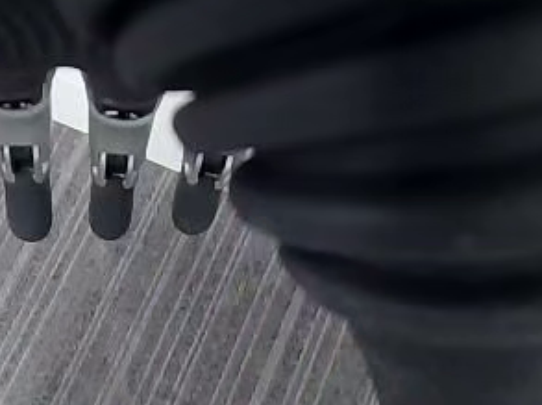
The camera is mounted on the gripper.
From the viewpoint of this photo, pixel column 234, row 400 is fifty-eight centimetres away.
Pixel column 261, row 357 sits sixty centimetres from the camera.
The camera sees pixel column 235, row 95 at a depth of seven centimetres.
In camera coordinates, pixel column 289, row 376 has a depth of sixty centimetres.
